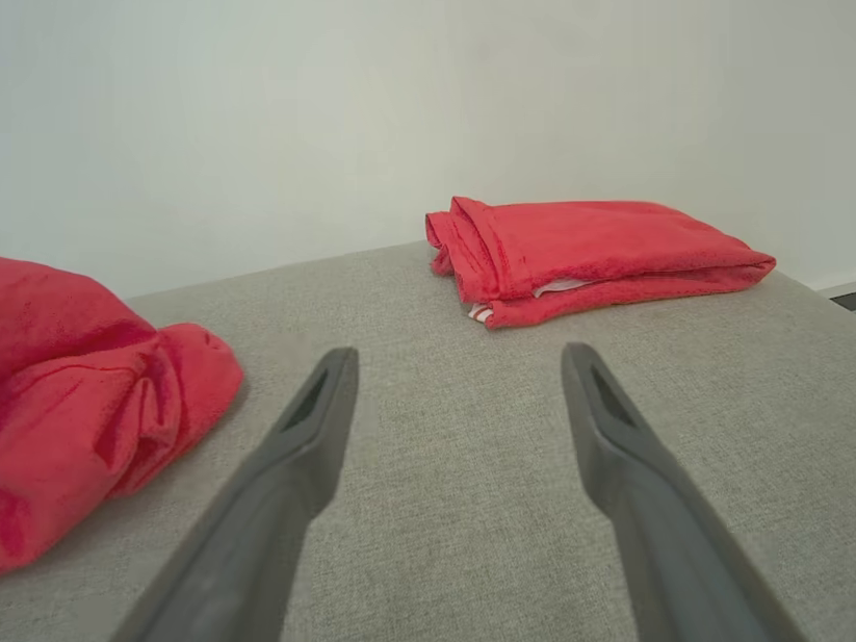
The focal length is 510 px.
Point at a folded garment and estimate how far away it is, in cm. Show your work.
Location: (593, 252)
Opposite edges: (433, 262), (770, 270)
Size in pixels = √((770 - 433)² + (270 - 262)²) = 337 px
Actual size ≈ 23.7 cm
Depth = focal length · actual size / size in pixels = 510 · 23.7 / 337 = 35.9 cm
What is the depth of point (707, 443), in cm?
23.2
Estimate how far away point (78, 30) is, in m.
0.474
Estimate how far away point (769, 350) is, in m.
0.288
